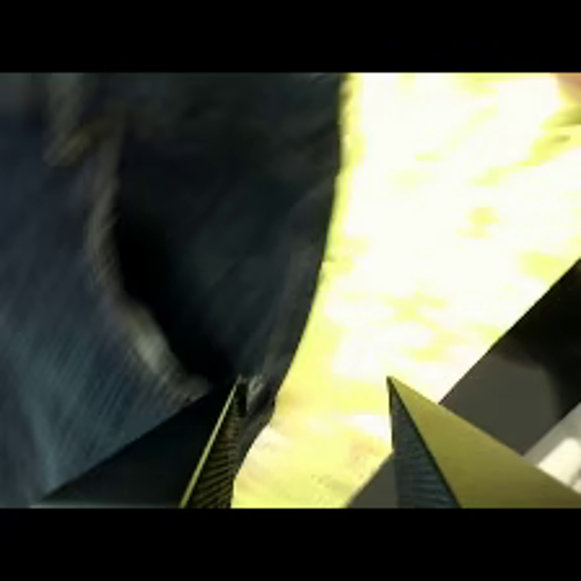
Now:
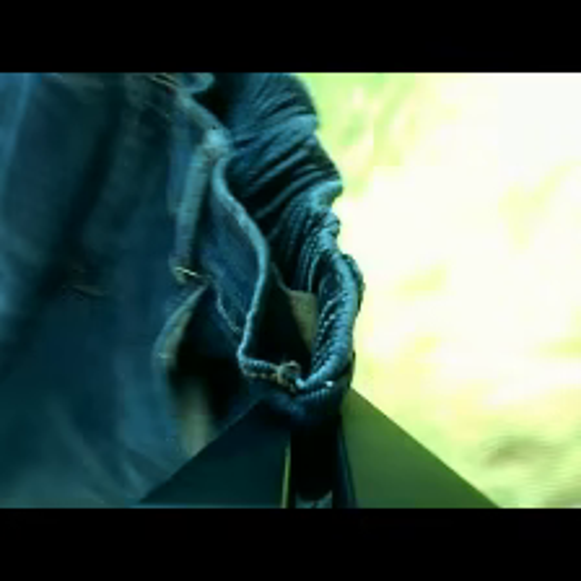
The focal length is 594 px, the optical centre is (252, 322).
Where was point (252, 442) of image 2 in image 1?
on the gripper
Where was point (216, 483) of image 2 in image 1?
on the gripper
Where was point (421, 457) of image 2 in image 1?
on the gripper
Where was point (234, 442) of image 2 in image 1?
on the gripper
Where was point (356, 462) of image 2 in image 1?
on the gripper
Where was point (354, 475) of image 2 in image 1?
on the gripper
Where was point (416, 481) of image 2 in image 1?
on the gripper
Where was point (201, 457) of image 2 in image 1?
on the gripper
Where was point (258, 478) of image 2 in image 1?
on the gripper
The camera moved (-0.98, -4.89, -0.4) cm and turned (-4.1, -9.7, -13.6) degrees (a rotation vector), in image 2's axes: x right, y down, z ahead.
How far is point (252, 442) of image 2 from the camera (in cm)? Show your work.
Same point in image 1: it moves with the camera, so can't triangulate
Depth ≈ 12.2 cm
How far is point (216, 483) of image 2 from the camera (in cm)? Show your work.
Same point in image 1: it moves with the camera, so can't triangulate
Depth ≈ 10.5 cm
